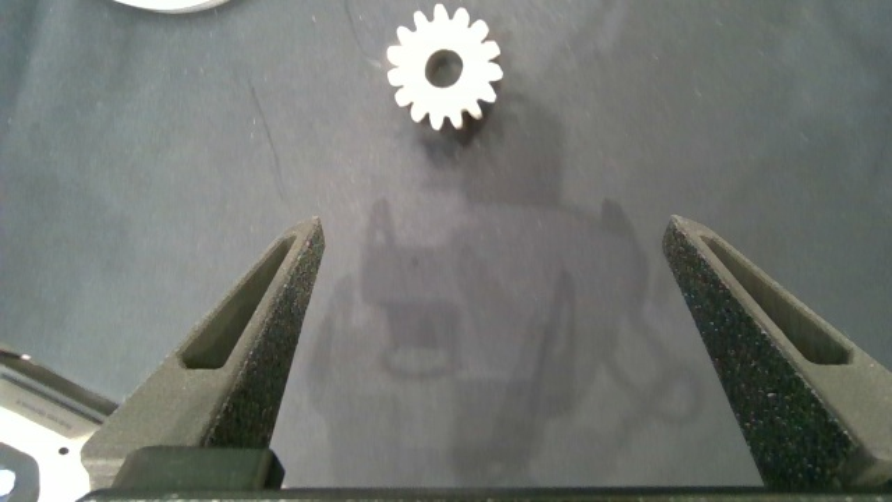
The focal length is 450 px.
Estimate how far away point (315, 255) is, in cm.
12.2
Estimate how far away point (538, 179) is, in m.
0.20
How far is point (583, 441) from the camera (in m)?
0.23
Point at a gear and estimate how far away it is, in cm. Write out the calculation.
Position in the image: (443, 41)
Endpoints: (404, 27), (477, 100)
Size in pixels = sqrt((477 - 404)^2 + (100 - 27)^2) = 103 px
Real size: about 3.7 cm
Depth = focal length * real size / size in pixels = 450 * 3.7 / 103 = 16.2 cm
